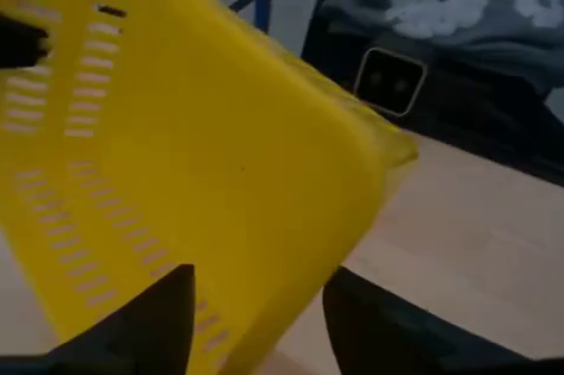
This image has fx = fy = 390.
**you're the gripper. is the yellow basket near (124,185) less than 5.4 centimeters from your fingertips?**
no

